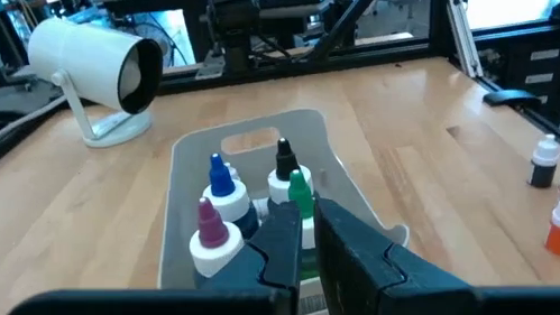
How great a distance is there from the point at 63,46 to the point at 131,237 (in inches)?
11.50

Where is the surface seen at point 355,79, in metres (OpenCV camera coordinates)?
(0.129, -0.135, 0.625)

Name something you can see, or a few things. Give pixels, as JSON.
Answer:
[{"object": "tray", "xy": [249, 147]}]

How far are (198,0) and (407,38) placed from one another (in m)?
0.64

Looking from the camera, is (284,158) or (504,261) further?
(504,261)

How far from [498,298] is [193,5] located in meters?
1.16

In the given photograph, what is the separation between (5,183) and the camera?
1.589 feet

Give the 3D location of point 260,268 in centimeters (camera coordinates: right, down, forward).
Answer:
(-0.3, 2.0, 6.6)

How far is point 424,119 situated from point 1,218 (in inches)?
20.91

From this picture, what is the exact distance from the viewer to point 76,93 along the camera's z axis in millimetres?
491

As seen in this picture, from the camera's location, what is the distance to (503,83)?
2.283 feet

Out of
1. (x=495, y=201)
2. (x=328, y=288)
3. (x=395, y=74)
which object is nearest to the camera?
(x=328, y=288)

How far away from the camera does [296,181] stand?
185 millimetres

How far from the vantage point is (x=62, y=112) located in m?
0.69

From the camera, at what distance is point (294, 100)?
58.4 centimetres

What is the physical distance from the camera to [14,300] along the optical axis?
0.31 m

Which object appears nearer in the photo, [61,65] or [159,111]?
[61,65]

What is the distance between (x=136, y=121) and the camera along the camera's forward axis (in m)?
0.57
